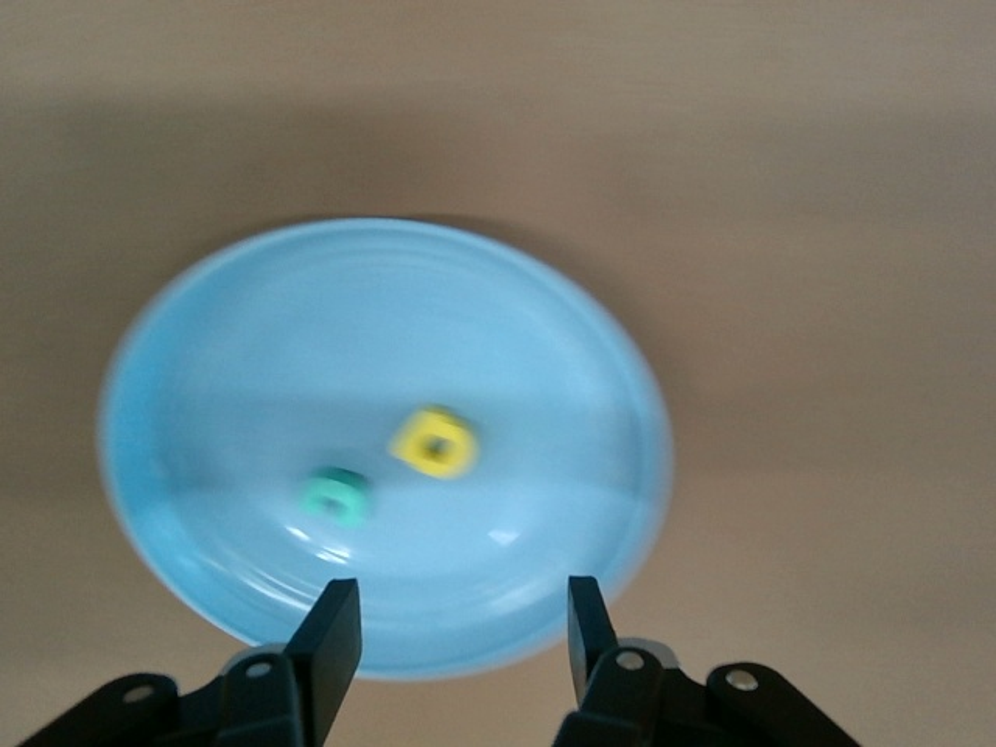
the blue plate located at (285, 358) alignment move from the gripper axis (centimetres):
left by 7; up by 7
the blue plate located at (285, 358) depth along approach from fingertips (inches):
2
